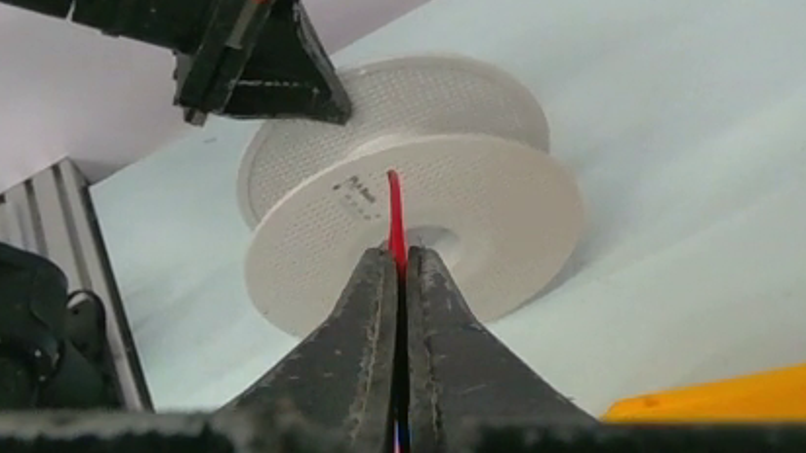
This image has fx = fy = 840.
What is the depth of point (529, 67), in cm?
73.2
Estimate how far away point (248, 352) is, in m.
0.601
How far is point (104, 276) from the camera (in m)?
0.694
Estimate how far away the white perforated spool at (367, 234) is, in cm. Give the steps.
Physical span ≈ 20.1 cm
Edge pixels: (251, 243), (582, 219)
Span in the image = sqrt((582 - 251)^2 + (243 - 219)^2) = 332 px
Depth = focal length * physical span / span in the image = 840 * 20.1 / 332 = 50.9 cm
